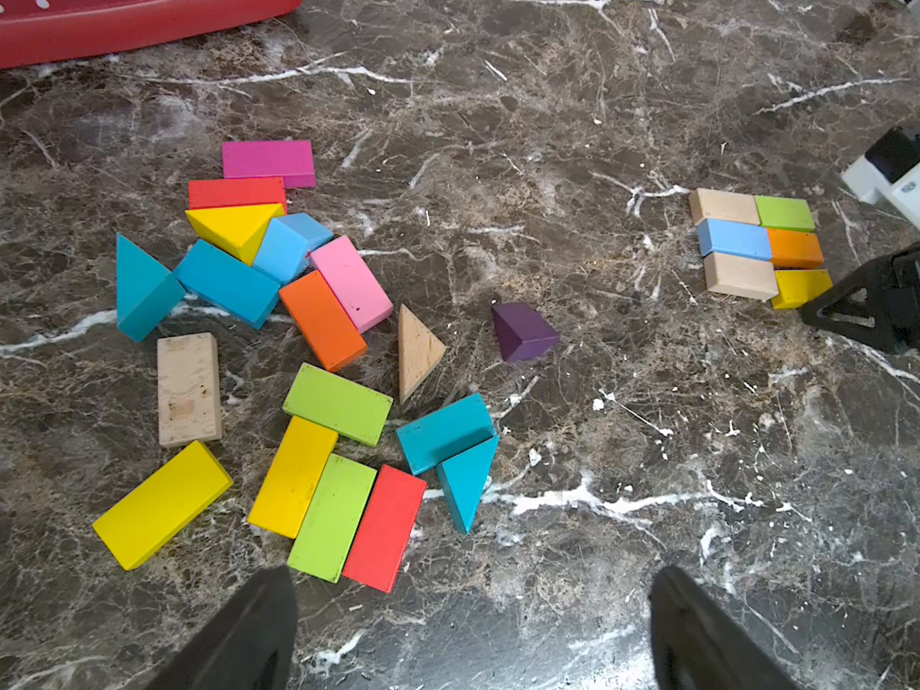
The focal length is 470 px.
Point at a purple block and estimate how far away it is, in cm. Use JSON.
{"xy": [525, 336], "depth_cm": 30.8}
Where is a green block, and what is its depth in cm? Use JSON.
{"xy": [322, 544], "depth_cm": 26.1}
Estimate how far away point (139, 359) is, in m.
0.285
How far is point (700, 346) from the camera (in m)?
0.380
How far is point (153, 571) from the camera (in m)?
0.253
